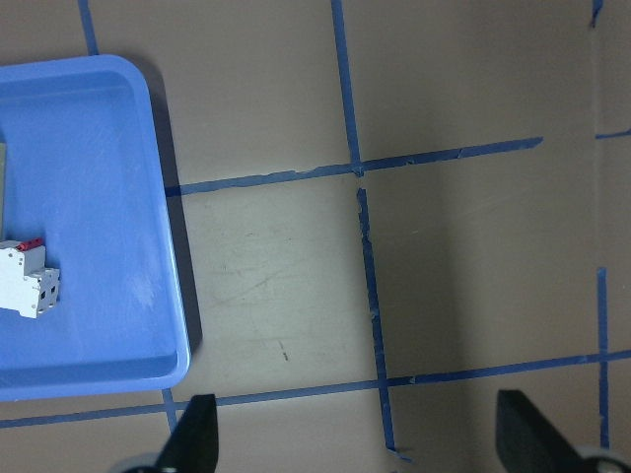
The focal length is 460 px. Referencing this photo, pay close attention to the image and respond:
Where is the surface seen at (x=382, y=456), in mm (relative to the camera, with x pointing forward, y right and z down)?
(523, 73, 250)

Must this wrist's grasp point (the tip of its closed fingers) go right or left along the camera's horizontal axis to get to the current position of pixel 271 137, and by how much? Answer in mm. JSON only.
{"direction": "left", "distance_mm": 59}

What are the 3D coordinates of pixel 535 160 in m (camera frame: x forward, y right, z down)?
(0.456, 0.217, -0.078)

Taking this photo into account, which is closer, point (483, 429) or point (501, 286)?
point (501, 286)

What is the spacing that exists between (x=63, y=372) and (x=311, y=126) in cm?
37.6

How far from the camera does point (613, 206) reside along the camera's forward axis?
18.27 inches

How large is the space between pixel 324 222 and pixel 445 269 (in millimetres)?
136

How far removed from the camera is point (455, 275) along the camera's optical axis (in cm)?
48.0

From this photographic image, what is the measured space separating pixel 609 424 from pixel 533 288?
0.189 m

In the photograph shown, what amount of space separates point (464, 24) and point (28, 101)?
1.415 feet

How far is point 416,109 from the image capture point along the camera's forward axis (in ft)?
1.470

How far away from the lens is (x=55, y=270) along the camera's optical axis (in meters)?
0.479

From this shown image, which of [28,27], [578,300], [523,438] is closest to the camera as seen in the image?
[523,438]

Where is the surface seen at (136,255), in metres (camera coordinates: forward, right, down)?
(0.479, -0.190, 0.018)

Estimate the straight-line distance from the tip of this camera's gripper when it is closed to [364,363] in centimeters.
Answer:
35.1

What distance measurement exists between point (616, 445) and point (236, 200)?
508 millimetres

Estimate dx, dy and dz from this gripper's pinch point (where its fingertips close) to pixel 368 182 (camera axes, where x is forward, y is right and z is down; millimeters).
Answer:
(302, 38, -114)

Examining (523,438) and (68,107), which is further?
(68,107)

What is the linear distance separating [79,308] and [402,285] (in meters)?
0.347

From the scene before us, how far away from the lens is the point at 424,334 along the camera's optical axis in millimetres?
493

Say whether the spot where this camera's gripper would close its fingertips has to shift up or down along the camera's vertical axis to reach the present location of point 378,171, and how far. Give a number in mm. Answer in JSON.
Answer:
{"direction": "up", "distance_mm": 124}

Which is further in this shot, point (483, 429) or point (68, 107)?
point (483, 429)

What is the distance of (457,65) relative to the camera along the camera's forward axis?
44.0cm

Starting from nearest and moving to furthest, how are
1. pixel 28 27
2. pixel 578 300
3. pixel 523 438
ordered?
pixel 523 438 < pixel 28 27 < pixel 578 300

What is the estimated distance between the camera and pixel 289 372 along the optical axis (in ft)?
1.654

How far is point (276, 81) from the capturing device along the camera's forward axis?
44.5 centimetres

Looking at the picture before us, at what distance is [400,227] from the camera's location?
1.545 ft
